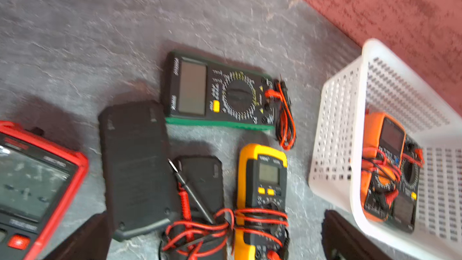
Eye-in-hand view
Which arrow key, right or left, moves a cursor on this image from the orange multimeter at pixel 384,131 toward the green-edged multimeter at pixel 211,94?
left
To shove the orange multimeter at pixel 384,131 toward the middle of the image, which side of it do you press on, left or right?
right
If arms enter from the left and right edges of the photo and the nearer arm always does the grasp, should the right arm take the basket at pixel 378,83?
yes
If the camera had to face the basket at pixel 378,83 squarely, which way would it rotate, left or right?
right
